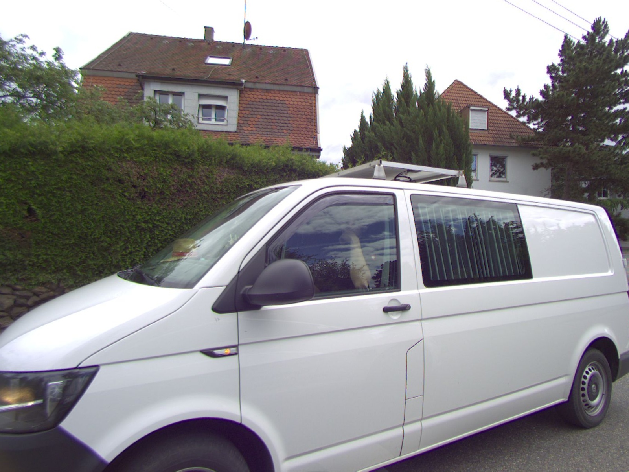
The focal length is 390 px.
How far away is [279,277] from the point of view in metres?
3.65

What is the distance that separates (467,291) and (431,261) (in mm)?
325

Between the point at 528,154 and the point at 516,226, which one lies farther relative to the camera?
the point at 528,154

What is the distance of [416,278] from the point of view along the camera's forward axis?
234 cm

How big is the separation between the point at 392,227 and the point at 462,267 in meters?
0.66

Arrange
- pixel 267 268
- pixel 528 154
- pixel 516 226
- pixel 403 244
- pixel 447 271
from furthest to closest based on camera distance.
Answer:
pixel 528 154 > pixel 516 226 > pixel 447 271 > pixel 403 244 > pixel 267 268

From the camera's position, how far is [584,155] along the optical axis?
18.9 m

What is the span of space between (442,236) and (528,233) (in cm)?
92

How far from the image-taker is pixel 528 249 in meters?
3.00

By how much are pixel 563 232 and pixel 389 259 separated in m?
2.03

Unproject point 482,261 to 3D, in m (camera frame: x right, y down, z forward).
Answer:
(1.20, 0.18, 2.74)

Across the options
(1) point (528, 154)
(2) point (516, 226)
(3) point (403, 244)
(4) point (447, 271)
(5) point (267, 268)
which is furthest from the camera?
(1) point (528, 154)

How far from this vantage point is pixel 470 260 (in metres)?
2.73

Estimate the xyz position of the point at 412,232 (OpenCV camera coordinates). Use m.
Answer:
(0.61, -0.02, 2.38)

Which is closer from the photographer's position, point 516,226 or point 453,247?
point 453,247

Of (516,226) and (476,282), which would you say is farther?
(516,226)

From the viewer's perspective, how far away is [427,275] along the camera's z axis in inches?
95.2

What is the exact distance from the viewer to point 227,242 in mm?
1836

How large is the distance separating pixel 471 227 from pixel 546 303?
2.82 feet

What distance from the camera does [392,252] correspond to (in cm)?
232

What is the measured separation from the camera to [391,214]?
7.80 feet

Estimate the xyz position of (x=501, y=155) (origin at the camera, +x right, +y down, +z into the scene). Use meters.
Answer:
(11.32, -4.63, 23.27)

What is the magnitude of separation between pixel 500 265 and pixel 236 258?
6.68 ft
